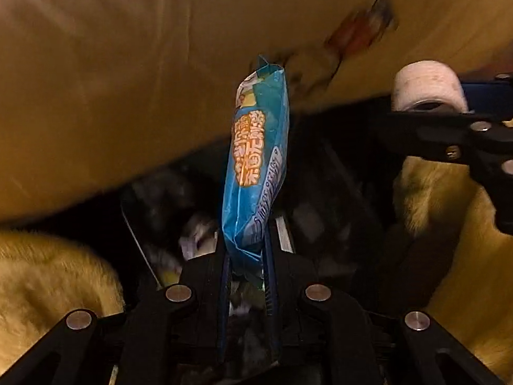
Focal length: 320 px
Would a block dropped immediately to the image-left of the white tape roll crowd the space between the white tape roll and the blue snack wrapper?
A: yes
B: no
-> A
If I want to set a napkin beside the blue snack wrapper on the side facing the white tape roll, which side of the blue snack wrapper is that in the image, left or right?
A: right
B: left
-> A
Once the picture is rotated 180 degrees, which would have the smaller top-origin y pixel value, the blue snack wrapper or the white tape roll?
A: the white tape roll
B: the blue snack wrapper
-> B
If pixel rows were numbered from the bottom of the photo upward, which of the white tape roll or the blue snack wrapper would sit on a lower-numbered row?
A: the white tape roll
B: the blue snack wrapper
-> B
